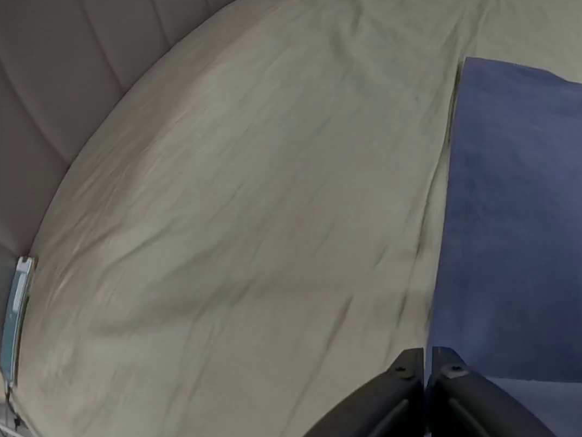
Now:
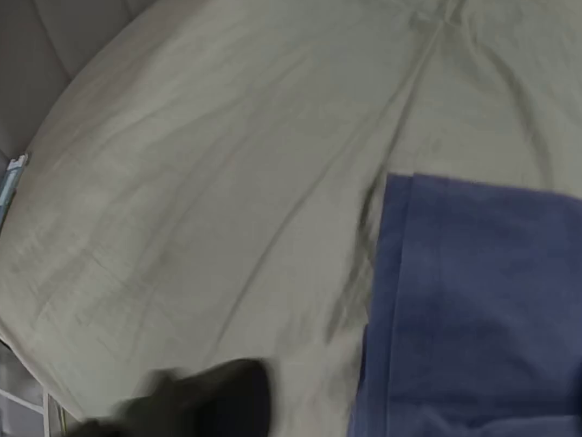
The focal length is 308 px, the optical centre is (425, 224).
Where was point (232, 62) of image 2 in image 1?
[222, 179]
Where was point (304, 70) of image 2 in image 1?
[298, 196]
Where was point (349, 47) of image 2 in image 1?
[346, 158]
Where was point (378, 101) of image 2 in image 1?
[383, 242]
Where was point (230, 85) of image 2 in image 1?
[222, 215]
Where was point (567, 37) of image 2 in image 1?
out of view
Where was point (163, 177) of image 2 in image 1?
[171, 333]
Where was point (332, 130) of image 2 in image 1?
[337, 287]
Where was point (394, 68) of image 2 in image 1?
[398, 188]
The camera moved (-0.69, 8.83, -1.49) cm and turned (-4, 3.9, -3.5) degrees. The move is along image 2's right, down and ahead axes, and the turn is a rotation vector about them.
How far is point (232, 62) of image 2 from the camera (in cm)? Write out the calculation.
Match in image 1: (222, 179)
Lens distortion: too large to triangulate
Depth ≈ 23.0 cm
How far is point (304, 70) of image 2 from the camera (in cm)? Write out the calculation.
Match in image 1: (298, 196)
Lens distortion: too large to triangulate
Depth ≈ 23.0 cm
